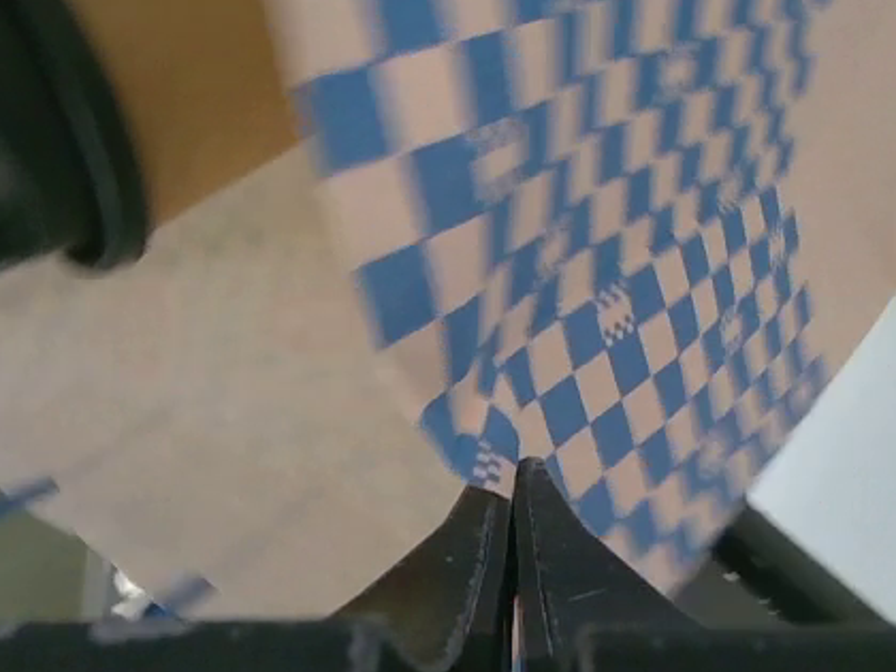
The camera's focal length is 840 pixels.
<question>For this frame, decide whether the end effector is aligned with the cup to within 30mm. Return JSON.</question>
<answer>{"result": false}</answer>
